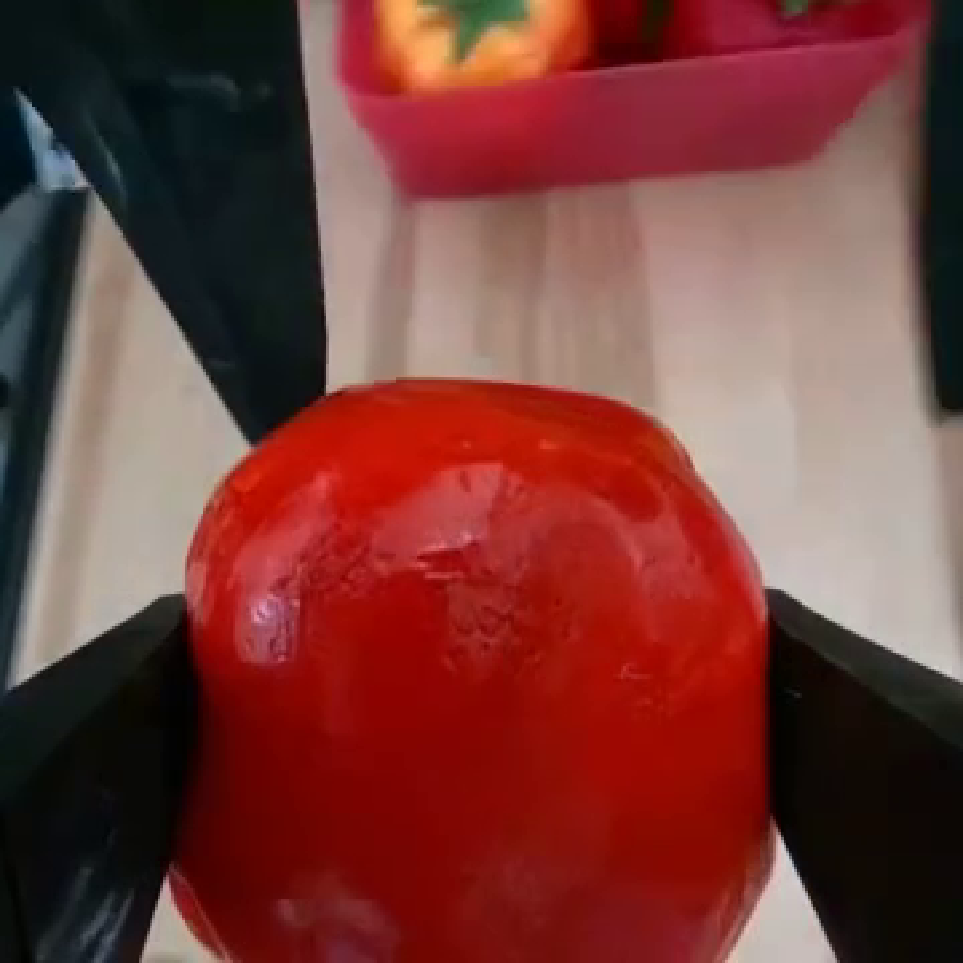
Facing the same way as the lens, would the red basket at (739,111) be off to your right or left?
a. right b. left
a. right
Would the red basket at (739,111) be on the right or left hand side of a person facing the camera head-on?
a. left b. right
a. left
